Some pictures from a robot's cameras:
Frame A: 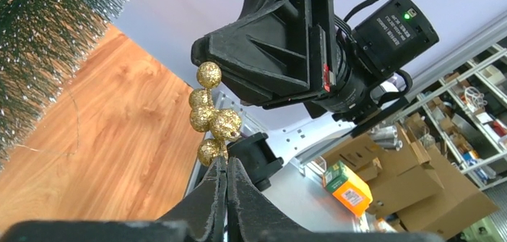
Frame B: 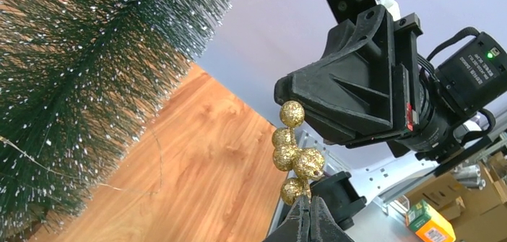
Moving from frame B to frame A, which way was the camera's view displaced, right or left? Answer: Right
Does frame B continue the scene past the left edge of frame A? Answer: Yes
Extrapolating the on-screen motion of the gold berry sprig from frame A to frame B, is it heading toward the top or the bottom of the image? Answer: The bottom
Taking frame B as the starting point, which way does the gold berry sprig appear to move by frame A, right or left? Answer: Left
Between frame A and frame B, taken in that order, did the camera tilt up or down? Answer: Up
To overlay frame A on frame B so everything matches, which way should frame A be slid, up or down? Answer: Down
